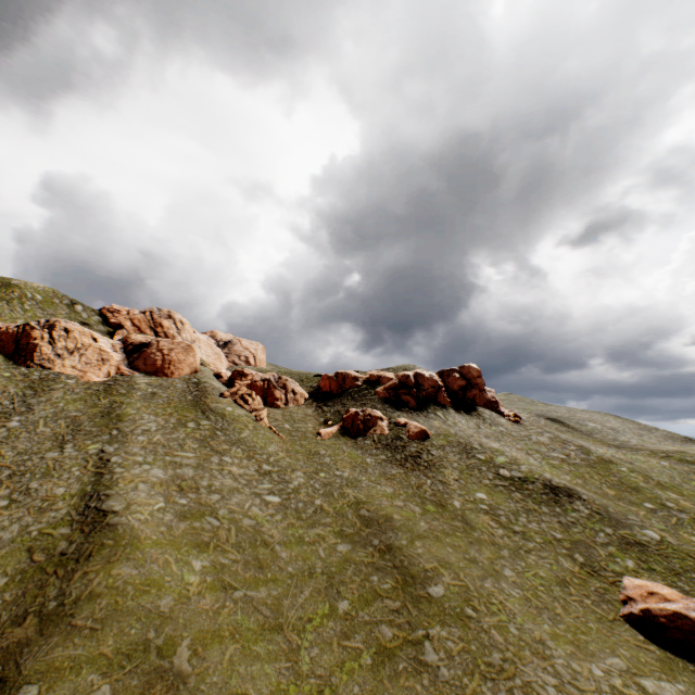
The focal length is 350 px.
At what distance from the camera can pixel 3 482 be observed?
2564 cm

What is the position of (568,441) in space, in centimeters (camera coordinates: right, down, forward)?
(3249, 1381, 5109)

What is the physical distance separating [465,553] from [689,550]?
20566 millimetres

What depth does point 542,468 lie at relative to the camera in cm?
4147

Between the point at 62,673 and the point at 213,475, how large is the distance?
16565 mm

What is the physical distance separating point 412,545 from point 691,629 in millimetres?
17563

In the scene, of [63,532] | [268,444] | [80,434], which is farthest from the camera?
[268,444]

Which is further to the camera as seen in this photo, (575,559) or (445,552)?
(575,559)

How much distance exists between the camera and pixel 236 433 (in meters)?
39.4

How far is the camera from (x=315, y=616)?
67.7 feet

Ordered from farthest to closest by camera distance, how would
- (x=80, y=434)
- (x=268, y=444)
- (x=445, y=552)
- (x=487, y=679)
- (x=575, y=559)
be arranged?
1. (x=268, y=444)
2. (x=80, y=434)
3. (x=575, y=559)
4. (x=445, y=552)
5. (x=487, y=679)

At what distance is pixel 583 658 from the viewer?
19.7m

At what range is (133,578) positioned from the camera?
1961 cm

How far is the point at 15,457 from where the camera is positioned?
28.2m

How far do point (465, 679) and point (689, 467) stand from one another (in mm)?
52820

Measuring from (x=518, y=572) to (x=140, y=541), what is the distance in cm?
2656

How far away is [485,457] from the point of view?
41.8 m

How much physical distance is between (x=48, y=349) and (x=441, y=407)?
5412cm

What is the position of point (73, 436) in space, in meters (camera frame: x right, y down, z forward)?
(-25.14, 8.11, 31.86)

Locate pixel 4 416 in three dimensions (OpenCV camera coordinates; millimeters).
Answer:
(-32228, 6486, 32688)

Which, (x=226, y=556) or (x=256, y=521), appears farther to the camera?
(x=256, y=521)

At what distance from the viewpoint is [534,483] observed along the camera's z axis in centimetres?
3747

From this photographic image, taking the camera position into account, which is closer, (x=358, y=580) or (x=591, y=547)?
(x=358, y=580)
